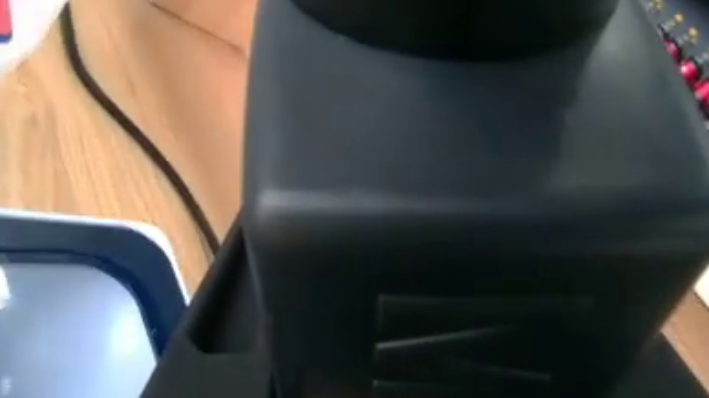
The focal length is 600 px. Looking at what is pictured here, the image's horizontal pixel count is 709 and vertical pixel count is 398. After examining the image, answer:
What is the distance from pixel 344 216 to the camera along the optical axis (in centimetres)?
4.7

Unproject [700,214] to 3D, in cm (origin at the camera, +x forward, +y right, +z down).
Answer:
(4.8, 2.8, 0.1)

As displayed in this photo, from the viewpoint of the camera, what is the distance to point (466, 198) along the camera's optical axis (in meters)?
0.047

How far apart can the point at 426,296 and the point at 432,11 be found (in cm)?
2.5

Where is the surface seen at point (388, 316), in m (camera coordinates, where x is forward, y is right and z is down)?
(0.055, 0.003, 0.011)

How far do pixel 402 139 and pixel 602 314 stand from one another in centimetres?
2.5

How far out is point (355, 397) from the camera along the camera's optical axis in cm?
6.7

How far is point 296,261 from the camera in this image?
0.049 m

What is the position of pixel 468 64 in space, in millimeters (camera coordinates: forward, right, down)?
(54, 10, -12)

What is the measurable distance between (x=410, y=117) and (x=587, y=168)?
0.050ft

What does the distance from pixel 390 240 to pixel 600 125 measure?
0.070 ft

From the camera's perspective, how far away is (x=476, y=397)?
0.067m

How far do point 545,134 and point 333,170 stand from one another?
0.060 ft

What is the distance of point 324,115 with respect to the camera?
51mm

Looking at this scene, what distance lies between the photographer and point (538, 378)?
6.4 centimetres

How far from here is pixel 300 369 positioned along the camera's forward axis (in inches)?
2.46

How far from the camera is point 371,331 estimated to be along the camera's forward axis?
0.057 metres
